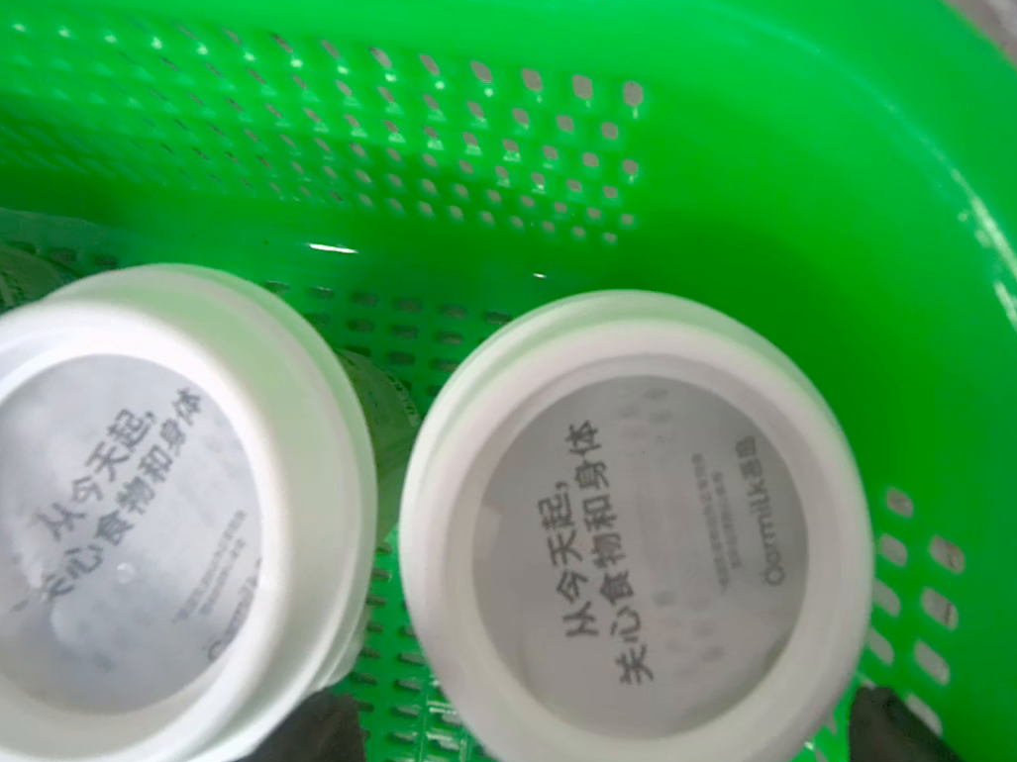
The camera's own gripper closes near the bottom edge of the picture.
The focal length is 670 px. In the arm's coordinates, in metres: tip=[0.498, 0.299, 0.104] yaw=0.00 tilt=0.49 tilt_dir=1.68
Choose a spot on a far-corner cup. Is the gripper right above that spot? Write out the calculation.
Far-corner cup: pixel (636, 557)
Going straight down, the gripper lands at: (608, 718)
Offset right in the image ~ 0.004 m
Offset up in the image ~ 0.022 m
Image right, in the arm's axes = (cos(yaw), sin(yaw)) = (cos(0.00), sin(0.00)) = (1.000, 0.000)
Image up, in the arm's axes = (-sin(yaw), cos(yaw)) = (0.000, 1.000)
Move = offset right * image right + offset up * image up = 0.004 * (1.000, 0.000) + 0.022 * (0.000, 1.000) = (0.004, 0.022) m
Goal = tip + move = (0.498, 0.299) + (0.004, 0.022) = (0.502, 0.321) m
Length of the move = sqrt(0.004**2 + 0.022**2) = 0.022 m
Lined up (within 0.02 m)? 0.022 >= 0.02, so no
